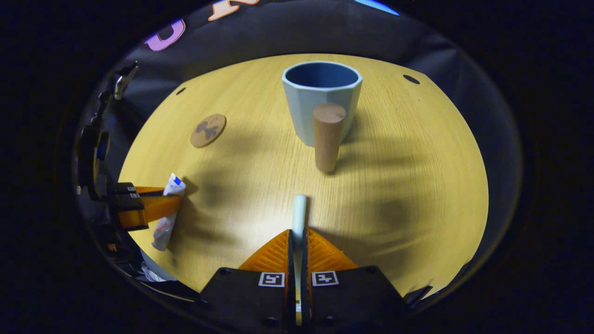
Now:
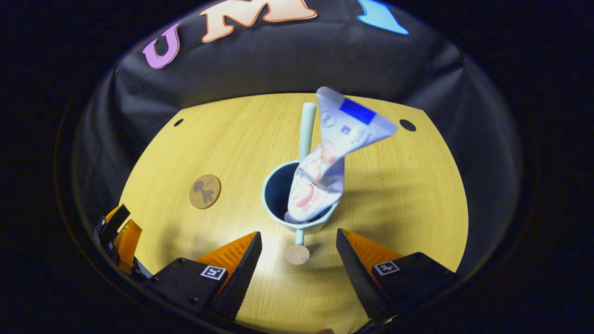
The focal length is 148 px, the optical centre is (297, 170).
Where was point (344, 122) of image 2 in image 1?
moved
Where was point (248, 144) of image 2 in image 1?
[256, 88]
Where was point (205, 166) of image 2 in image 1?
[209, 110]
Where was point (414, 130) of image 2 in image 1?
[418, 83]
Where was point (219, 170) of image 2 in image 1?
[224, 109]
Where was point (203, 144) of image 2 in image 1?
[207, 99]
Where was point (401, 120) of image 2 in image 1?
[404, 75]
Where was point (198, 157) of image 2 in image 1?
[202, 109]
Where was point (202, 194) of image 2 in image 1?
[205, 132]
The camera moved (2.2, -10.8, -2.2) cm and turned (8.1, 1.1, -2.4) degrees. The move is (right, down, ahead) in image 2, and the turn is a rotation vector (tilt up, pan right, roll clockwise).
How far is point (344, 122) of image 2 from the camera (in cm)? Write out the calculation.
In image 1: it moved, so can't triangulate
Depth ~ 7.8 cm
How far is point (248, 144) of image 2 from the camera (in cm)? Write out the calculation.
In image 1: (256, 88)
Lens distortion: too large to triangulate
Depth ~ 33.9 cm
